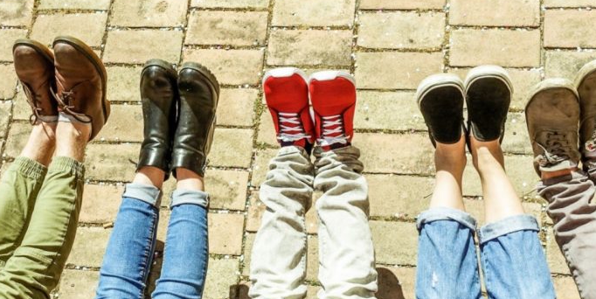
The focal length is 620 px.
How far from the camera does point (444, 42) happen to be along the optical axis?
305 centimetres

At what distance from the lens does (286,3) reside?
10.7 feet

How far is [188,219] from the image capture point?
2.53m

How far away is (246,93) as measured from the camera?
3.13 metres

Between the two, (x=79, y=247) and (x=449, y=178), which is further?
(x=79, y=247)

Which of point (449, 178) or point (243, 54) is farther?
point (243, 54)

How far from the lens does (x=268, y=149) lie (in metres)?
3.04

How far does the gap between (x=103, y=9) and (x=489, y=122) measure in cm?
213

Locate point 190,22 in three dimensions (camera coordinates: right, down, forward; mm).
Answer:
(-571, -674, 3297)

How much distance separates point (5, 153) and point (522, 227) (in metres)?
2.55

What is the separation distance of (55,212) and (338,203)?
1.16 m

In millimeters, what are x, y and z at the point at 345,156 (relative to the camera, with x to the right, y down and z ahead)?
(202, 28, 2608)

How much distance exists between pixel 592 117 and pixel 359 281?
49.7 inches

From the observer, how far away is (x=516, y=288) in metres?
2.16

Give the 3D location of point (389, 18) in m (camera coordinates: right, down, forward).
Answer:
(0.47, -0.67, 3.13)

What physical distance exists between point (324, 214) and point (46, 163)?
1330mm

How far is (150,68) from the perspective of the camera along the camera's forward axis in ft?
9.52

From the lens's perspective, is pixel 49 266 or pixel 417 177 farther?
pixel 417 177

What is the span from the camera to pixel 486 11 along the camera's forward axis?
3.07m

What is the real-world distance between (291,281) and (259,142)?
3.08ft

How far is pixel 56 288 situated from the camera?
2992 millimetres
